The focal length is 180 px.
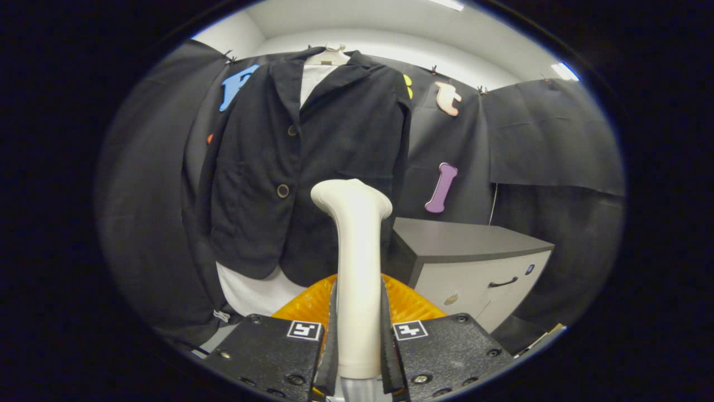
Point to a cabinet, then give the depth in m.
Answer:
(474, 262), 0.272 m

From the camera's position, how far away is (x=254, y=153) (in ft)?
0.921

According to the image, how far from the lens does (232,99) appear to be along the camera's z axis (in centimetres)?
26.9

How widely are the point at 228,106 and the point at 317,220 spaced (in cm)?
38.8

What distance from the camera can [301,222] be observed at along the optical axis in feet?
0.986

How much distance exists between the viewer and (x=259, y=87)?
275 millimetres

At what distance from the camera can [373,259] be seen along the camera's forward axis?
0.124 m

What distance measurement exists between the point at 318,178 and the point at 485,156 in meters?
1.021

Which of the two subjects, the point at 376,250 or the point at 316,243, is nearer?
the point at 376,250

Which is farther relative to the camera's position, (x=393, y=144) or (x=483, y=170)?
(x=483, y=170)

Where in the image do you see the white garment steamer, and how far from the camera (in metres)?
[357, 262], 0.118 metres

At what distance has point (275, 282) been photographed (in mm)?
283

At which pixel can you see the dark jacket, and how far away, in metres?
(312,167), 0.300 metres

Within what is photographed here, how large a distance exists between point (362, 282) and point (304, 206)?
22.2 centimetres

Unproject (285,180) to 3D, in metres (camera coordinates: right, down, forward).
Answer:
(-0.133, -0.048, 0.290)

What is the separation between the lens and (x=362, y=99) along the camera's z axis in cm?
31.6

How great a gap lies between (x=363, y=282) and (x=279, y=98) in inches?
15.25

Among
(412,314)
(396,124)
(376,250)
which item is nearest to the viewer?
(412,314)

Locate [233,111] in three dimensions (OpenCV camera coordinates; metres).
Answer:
(-0.286, -0.236, 0.264)

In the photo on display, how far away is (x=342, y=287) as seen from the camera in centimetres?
10.8
